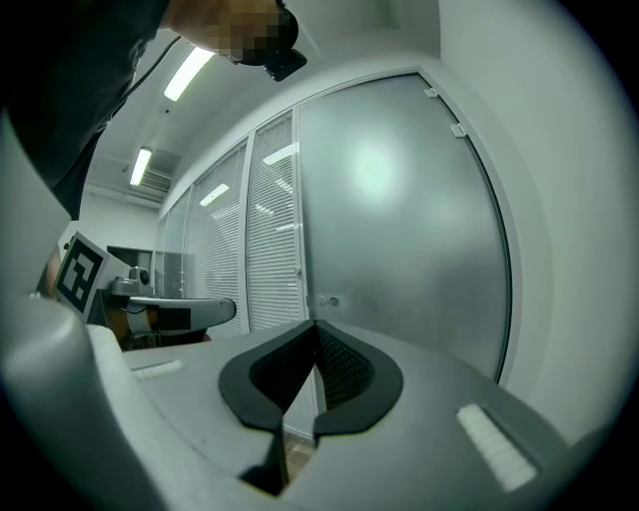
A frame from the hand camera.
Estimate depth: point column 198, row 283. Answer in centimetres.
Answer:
~118.3 centimetres
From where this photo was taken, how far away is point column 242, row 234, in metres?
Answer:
~0.933 metres
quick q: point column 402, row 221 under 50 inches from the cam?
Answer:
yes
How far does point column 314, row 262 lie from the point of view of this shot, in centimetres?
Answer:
~71.0 centimetres
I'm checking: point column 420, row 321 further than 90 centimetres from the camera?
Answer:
no
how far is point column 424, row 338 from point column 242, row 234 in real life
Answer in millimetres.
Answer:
~1128 millimetres
